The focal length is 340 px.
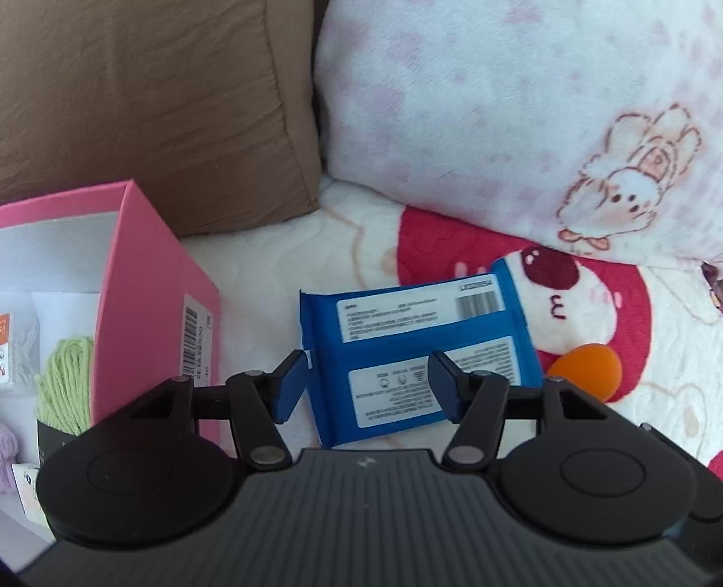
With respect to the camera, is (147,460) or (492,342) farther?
(492,342)

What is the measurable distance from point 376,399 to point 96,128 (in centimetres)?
18.7

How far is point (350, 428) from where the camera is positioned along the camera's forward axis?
0.157 meters

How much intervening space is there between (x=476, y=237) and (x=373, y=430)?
13.9 centimetres

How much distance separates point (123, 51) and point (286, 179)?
11.4 cm

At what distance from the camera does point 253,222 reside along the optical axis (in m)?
0.198

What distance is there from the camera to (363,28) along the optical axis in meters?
0.122

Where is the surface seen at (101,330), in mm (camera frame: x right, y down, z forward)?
(-70, 14, 69)

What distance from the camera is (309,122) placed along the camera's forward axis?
0.557 feet

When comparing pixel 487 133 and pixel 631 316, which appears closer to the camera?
pixel 487 133

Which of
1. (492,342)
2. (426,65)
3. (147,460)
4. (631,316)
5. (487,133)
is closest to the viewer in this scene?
(147,460)

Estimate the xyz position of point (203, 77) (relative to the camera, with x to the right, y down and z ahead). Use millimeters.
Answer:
(-66, -82, 109)

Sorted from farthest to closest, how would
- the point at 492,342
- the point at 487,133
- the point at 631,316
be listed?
the point at 631,316, the point at 492,342, the point at 487,133

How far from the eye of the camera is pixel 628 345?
19.7 cm

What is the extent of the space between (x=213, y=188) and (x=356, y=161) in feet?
0.269

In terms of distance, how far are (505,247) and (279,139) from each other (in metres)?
0.160

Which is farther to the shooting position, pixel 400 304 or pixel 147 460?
pixel 400 304

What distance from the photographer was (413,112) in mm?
146

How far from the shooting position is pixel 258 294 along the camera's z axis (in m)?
0.191

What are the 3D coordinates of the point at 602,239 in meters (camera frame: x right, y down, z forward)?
(0.180, -0.029, 0.207)

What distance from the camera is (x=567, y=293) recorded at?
0.683ft

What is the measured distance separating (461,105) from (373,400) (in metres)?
0.150

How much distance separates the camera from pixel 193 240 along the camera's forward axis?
201 millimetres
